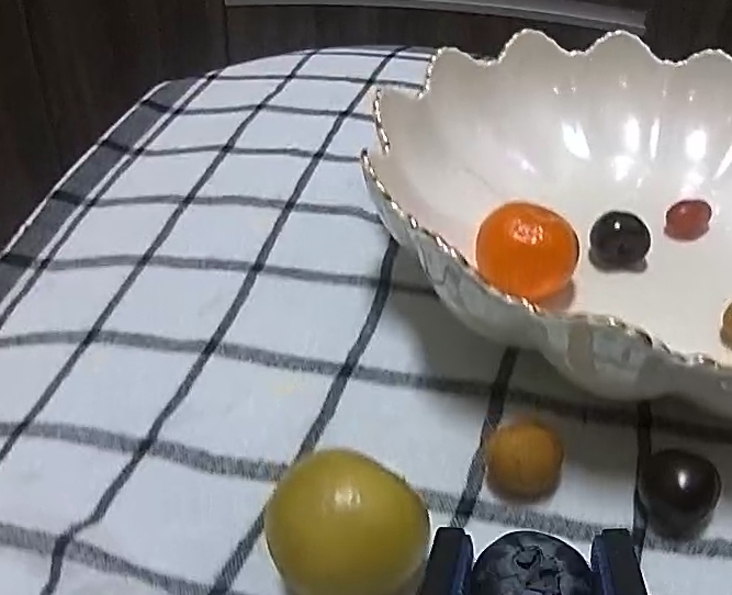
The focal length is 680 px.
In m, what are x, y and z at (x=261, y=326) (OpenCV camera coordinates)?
(-0.046, 0.012, 0.290)

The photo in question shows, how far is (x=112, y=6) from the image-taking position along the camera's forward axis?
93.3cm

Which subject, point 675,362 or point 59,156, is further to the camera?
point 59,156

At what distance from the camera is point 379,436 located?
0.245 m

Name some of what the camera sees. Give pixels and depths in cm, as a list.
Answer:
- cloth (101, 313): 30.2 cm
- blueberry (531, 584): 10.2 cm
- yellow fruit (345, 529): 17.1 cm

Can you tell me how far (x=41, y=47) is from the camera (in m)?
1.000

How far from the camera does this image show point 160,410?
25.9 cm

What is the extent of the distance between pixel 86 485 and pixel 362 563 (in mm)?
123

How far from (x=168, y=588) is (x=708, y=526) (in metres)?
0.187

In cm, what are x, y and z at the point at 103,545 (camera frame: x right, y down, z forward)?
(-9.6, 8.1, 21.2)

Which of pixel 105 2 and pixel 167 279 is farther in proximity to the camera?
pixel 105 2

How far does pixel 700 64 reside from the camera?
0.364 meters

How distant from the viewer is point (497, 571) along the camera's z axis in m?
0.106

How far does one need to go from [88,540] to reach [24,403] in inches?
3.18

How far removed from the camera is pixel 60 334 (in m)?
0.293

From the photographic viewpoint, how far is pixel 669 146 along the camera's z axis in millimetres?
367

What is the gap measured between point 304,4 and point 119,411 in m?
0.773
